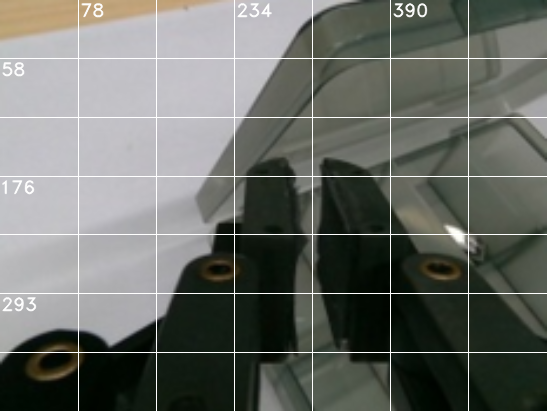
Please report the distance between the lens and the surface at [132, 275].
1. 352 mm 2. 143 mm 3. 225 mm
3. 225 mm
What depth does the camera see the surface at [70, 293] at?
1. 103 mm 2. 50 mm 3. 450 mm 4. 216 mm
4. 216 mm
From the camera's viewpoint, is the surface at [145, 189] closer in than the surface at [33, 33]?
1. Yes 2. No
1. Yes
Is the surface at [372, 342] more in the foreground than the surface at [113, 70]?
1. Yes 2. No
1. Yes
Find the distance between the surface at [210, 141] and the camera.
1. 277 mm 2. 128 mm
1. 277 mm
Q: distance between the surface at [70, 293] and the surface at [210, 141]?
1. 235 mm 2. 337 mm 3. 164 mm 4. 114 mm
4. 114 mm
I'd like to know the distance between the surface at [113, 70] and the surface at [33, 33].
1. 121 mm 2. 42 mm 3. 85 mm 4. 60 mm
3. 85 mm
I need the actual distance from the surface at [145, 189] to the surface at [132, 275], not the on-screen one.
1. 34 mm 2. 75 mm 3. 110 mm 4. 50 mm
4. 50 mm
